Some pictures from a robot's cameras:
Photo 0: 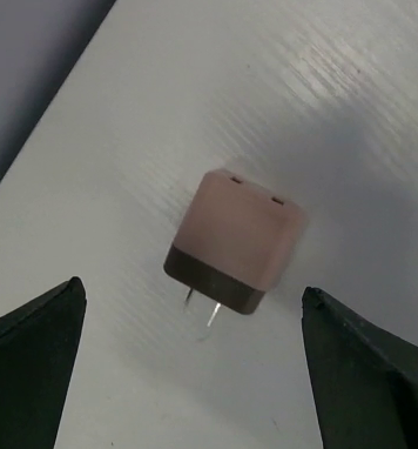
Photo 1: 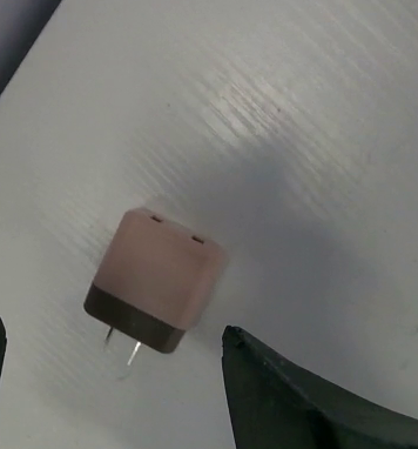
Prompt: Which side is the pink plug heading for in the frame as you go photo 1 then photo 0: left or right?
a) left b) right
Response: b

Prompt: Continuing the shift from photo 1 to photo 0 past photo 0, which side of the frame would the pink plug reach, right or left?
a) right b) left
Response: a

